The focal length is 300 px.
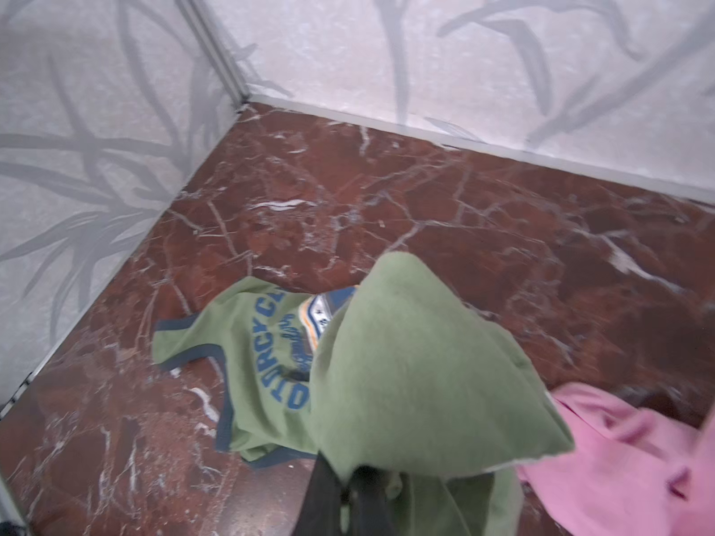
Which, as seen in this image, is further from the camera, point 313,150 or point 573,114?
point 313,150

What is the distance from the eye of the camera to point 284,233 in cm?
46.9

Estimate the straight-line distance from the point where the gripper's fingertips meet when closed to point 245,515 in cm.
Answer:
32.7

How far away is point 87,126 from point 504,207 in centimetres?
65.9

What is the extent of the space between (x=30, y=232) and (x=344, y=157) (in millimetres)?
521

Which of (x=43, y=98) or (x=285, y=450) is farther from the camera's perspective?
(x=43, y=98)

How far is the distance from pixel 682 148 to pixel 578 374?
0.912 ft

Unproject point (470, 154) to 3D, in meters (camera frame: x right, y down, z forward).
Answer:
(0.166, -0.157, 0.458)

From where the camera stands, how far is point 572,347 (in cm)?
33.0

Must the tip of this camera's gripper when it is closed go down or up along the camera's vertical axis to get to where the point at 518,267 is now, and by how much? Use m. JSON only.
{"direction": "up", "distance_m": 0.052}

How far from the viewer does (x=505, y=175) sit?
17.04 inches

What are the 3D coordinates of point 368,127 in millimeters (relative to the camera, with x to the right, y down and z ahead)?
(18, -227, 527)

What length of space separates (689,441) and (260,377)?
1.248 ft

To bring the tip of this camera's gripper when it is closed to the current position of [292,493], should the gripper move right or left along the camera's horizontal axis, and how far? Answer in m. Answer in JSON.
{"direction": "left", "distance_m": 0.064}

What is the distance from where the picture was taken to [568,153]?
1.433 ft

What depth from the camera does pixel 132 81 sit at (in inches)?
19.89

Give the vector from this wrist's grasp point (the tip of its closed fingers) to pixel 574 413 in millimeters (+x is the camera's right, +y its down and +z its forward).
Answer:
(202, 73, 191)

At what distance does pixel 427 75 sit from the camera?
445 mm

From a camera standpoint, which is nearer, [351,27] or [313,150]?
[351,27]

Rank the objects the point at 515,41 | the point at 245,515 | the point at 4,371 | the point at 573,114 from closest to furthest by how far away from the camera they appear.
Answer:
1. the point at 245,515
2. the point at 515,41
3. the point at 573,114
4. the point at 4,371

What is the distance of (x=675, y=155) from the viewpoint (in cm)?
37.8

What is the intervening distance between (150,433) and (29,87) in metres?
0.486

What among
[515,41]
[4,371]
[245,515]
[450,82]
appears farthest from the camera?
[4,371]

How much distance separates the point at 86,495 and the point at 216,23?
2.402 ft

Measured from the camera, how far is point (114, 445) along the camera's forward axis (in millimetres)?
382

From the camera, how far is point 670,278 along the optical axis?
1.117 feet

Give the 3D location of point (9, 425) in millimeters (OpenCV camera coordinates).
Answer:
(-531, 224, 426)
